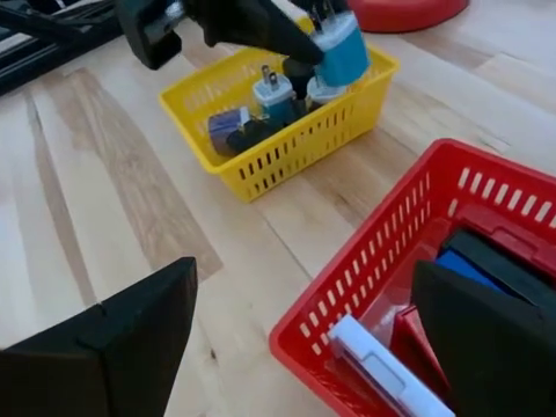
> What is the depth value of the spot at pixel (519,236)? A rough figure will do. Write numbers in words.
nineteen centimetres
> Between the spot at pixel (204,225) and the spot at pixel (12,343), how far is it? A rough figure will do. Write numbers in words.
sixteen centimetres
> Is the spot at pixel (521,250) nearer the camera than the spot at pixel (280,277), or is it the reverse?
the spot at pixel (521,250)
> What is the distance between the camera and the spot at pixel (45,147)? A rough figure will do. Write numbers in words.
thirty-nine centimetres
